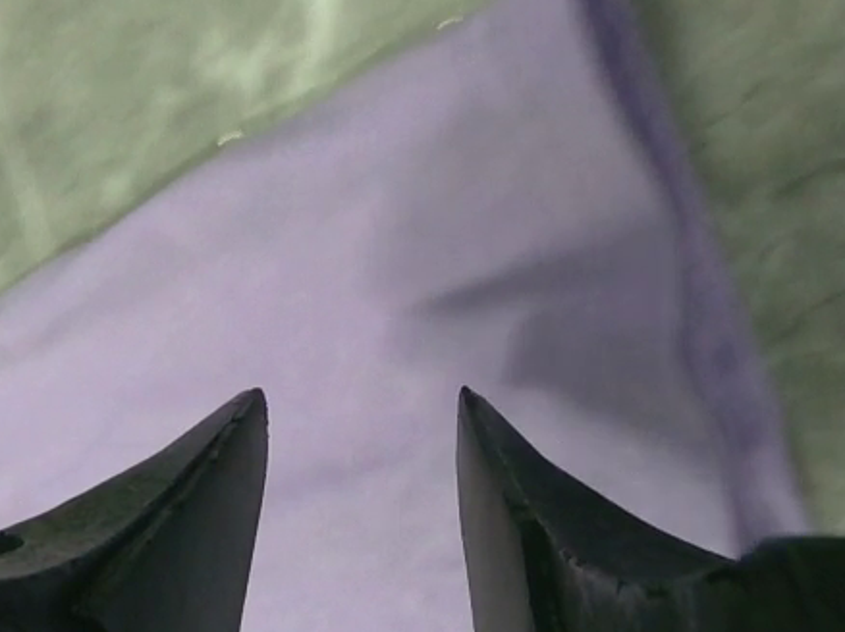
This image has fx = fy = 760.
fingertip-to-lavender cloth located at 479,218 distance (cm) = 4.4
